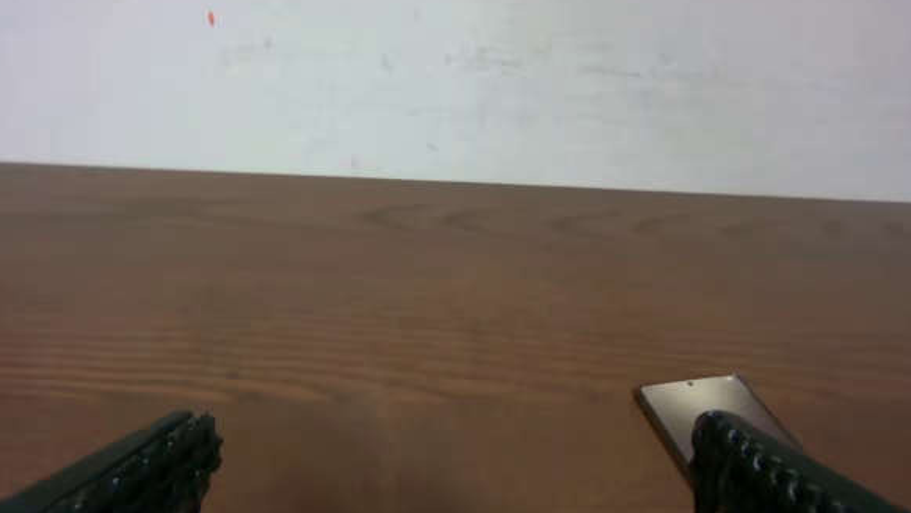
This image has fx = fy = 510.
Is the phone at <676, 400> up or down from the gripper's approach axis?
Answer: down
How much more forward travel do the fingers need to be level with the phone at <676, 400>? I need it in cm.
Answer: ~18.7cm
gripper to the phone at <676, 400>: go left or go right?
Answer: right
